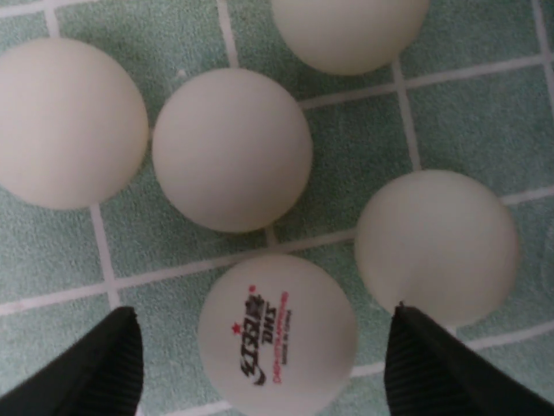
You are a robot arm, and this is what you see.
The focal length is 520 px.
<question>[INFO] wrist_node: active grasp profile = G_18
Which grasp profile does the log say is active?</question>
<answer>G_18</answer>
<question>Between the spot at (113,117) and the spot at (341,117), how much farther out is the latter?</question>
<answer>About 3.2 cm.</answer>
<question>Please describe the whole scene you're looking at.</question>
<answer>Several plain-looking white balls and one with red and black printing lie spread out on a green surface crossed by white lines. Two dark gripper tips show at the bottom of the view, on either side of the printed ball.</answer>
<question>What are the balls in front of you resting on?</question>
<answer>They are resting on a green surface with a grid of white lines.</answer>
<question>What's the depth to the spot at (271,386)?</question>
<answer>Depth: 12.3 cm.</answer>
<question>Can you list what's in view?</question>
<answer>White balls, a green checked surface, two dark gripper tips</answer>
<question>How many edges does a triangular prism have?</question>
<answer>A triangular prism has nine edges.</answer>
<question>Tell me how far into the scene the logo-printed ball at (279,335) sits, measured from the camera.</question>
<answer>About 12.3 cm.</answer>
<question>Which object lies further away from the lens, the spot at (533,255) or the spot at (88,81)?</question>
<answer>The spot at (533,255) is the farther one.</answer>
